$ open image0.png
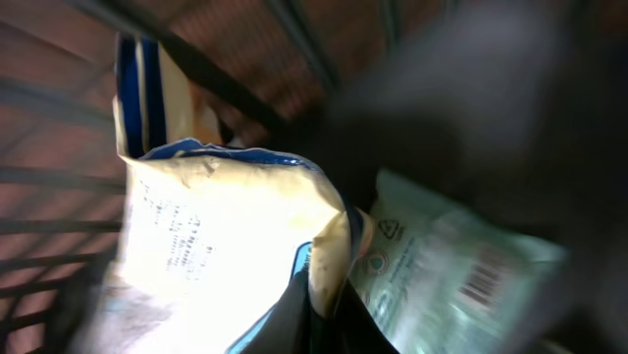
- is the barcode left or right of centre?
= right
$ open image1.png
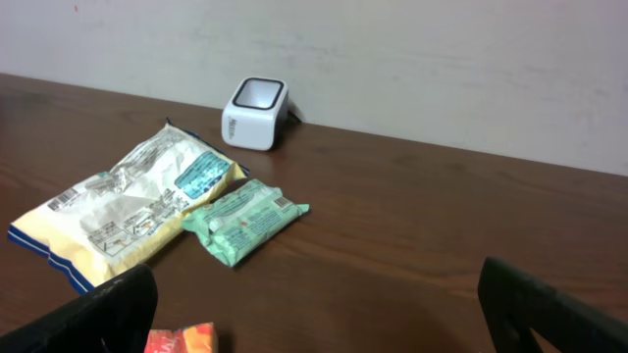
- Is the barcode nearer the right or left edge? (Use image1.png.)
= left
